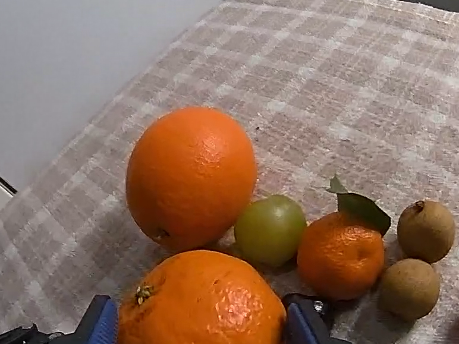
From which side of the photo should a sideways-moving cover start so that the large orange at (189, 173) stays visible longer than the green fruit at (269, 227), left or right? right
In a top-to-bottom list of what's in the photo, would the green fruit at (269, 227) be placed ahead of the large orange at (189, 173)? no
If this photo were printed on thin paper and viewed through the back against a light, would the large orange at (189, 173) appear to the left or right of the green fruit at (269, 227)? right
